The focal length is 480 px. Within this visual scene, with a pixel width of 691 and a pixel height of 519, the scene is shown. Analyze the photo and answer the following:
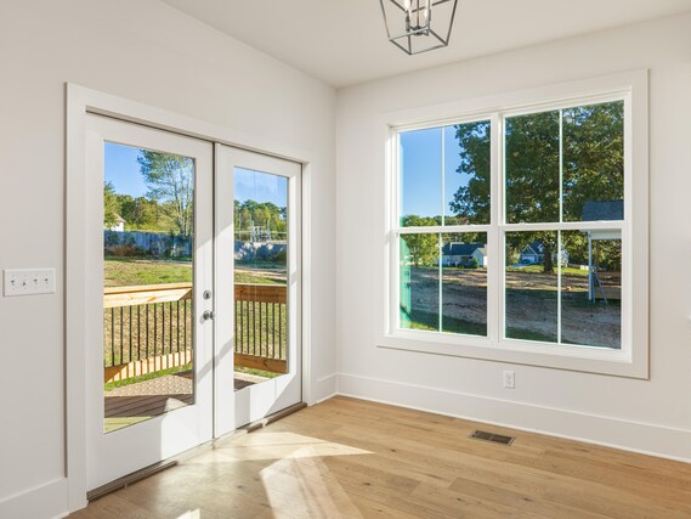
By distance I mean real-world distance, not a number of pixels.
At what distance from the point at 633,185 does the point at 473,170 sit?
3.82ft

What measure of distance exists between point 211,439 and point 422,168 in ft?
8.83

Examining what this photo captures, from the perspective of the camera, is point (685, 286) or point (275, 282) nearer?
point (685, 286)

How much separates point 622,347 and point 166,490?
3.04 m

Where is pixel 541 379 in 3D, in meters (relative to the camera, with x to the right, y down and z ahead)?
(1.43, 0.88, 3.46)

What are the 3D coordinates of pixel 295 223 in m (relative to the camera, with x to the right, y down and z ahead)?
(-0.42, -0.31, 4.05)

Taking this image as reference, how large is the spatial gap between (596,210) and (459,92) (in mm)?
1388

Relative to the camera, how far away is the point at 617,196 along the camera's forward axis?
10.7ft

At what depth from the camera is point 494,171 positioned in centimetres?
370

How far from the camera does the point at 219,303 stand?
11.0 ft

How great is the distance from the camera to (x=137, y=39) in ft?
9.18

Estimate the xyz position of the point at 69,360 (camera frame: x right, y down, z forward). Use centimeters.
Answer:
(-140, 51, 247)

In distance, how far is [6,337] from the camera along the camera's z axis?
7.42 ft

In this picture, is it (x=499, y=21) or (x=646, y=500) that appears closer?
(x=646, y=500)

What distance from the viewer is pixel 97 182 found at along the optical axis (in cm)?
266

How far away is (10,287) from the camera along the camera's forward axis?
89.5 inches

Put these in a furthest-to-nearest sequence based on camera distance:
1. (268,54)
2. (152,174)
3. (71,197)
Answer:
1. (268,54)
2. (152,174)
3. (71,197)

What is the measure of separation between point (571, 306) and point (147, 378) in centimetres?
293

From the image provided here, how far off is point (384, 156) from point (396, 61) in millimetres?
773

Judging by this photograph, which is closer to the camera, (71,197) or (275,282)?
(71,197)

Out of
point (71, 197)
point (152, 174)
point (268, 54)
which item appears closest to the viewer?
point (71, 197)

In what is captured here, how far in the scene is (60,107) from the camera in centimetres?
244

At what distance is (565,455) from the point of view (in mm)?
3057
